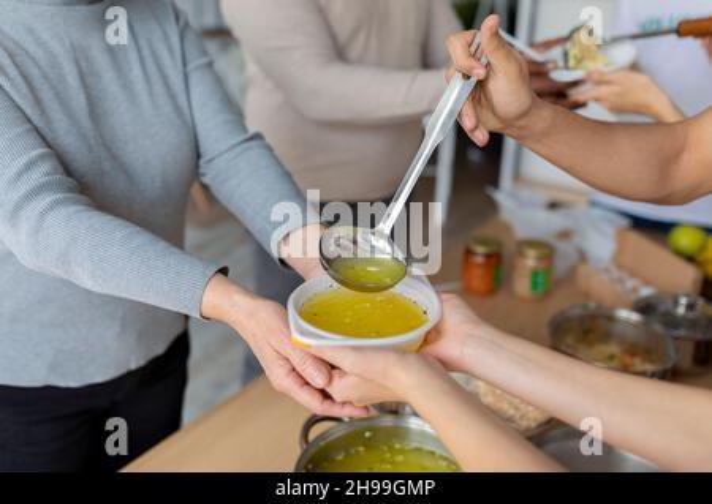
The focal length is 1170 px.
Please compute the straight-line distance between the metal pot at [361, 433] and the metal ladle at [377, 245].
0.7 ft.
